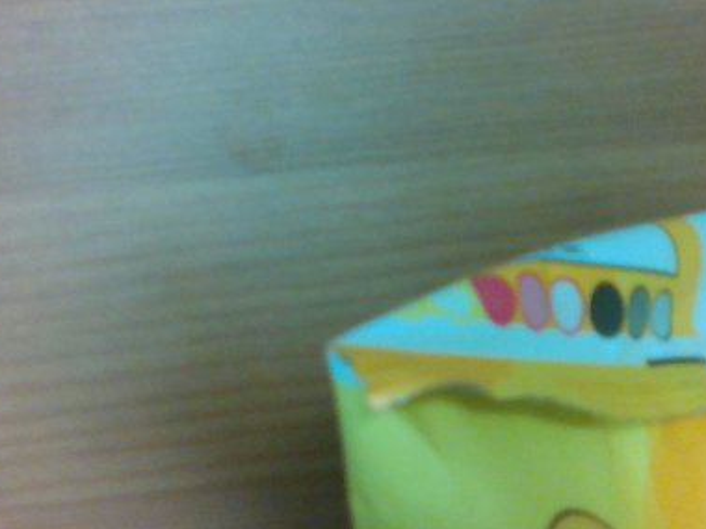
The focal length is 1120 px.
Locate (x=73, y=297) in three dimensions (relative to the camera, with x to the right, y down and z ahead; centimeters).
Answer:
(-3.3, 0.4, 13.5)

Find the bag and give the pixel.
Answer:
(697, 464)

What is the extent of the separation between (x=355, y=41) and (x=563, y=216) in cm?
3.2

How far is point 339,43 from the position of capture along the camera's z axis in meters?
0.13

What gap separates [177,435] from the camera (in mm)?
138

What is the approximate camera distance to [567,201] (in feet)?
0.43

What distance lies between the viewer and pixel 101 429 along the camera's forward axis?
5.43 inches

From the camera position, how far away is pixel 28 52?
0.428ft

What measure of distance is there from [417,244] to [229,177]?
23 millimetres

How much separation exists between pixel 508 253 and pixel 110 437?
5.2 centimetres

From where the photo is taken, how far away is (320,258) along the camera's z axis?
0.13 metres

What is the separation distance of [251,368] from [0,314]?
0.03 meters

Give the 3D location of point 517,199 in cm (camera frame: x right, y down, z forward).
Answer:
(2.0, -0.8, 13.3)

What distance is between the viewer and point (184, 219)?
134mm

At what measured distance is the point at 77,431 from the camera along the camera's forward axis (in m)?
0.14
